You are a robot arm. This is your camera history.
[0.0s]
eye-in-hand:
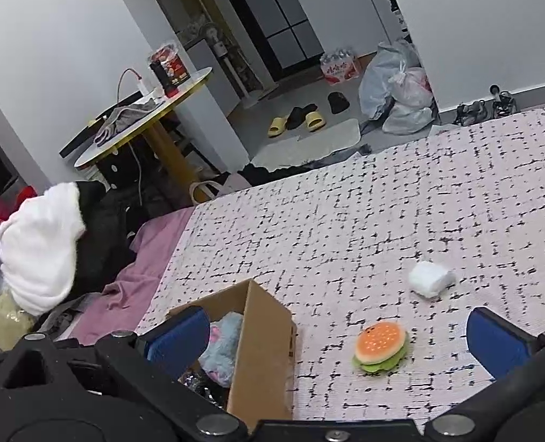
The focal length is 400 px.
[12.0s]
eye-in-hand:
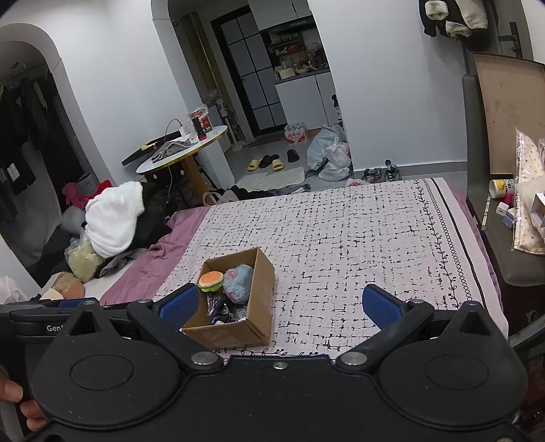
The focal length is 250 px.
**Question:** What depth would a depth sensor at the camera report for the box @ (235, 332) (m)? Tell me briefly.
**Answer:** Looks like 0.42 metres.

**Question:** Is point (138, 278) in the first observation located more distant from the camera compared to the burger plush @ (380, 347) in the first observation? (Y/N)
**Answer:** Y

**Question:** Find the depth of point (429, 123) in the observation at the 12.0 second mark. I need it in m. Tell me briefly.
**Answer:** Close to 1.40 metres.

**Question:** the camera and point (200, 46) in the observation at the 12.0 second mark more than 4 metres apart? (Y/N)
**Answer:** N

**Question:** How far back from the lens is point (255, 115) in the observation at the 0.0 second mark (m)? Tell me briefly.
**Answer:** About 3.07 metres.

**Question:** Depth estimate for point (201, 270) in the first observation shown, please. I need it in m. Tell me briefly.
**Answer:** That's 0.78 metres.

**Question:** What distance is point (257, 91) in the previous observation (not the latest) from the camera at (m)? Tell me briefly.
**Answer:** It's about 3.56 metres away.

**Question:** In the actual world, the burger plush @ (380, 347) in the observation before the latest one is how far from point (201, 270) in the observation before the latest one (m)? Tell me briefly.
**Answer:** It comes to 0.46 metres.

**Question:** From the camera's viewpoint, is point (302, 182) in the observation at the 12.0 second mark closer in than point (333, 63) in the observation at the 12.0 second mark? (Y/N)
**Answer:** N

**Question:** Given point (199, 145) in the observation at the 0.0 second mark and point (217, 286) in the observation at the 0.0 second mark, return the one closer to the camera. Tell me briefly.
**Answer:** Point (217, 286) in the observation at the 0.0 second mark is closest.

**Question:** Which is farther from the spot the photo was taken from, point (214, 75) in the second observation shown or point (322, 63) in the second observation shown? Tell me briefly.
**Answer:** Point (214, 75) in the second observation shown, I'd say.

